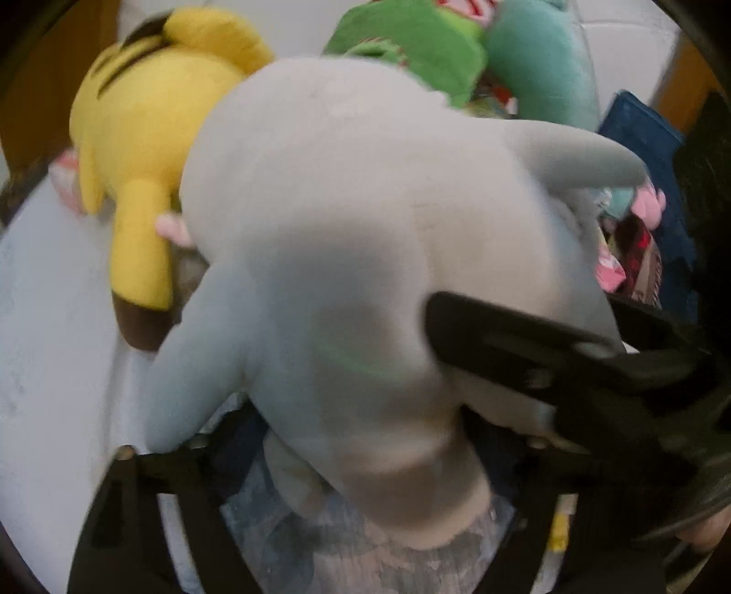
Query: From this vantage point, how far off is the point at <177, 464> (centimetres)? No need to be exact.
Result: 6
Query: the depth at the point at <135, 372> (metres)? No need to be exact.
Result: 0.11
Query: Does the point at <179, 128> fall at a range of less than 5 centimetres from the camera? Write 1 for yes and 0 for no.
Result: 0
